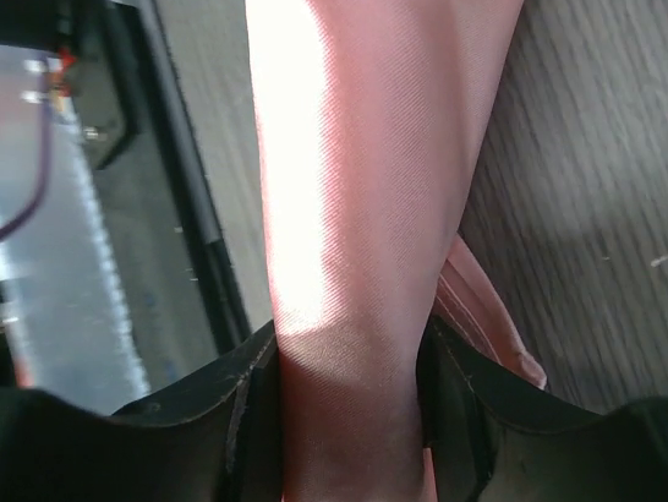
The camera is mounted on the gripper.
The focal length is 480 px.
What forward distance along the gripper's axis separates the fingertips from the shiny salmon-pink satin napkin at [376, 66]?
0.006 metres along the approach axis.
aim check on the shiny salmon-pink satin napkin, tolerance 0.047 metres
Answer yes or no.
No
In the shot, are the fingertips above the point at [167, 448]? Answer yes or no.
Yes.
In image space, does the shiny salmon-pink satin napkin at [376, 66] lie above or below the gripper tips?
In the 2D image, the shiny salmon-pink satin napkin at [376, 66] is above the gripper tips.
